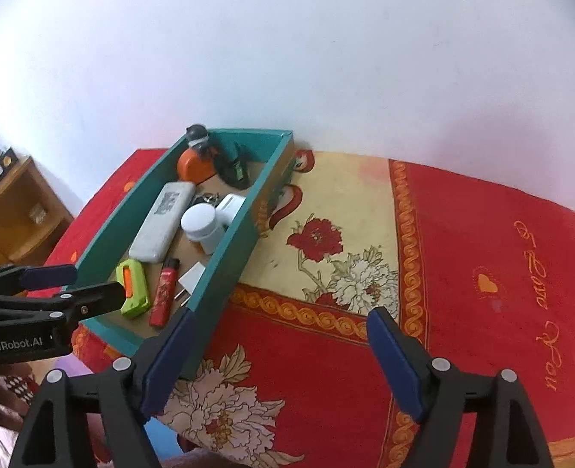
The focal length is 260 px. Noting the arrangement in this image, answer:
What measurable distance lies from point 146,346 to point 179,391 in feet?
0.542

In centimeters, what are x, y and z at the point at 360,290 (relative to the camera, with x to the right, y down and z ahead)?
(7.0, 5.4, 24.3)

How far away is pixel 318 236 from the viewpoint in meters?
0.292

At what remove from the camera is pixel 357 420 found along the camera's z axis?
0.167 m

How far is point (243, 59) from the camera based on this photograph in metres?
0.304

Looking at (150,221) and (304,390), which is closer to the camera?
(304,390)

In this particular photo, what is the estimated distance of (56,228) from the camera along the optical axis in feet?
3.370

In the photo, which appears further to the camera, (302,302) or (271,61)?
(271,61)

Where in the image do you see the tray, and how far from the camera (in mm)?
[228,260], 237 mm

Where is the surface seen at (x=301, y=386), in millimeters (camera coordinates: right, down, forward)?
(13, 127, 193)

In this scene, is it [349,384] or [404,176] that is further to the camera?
[404,176]

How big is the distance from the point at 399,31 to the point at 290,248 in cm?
28.9

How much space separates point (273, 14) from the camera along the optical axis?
242mm

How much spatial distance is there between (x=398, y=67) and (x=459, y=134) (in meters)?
0.126

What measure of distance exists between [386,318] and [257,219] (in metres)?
0.206

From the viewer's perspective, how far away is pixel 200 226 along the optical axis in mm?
261

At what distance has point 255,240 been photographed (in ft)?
0.961

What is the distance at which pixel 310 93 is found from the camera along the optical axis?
0.324 metres
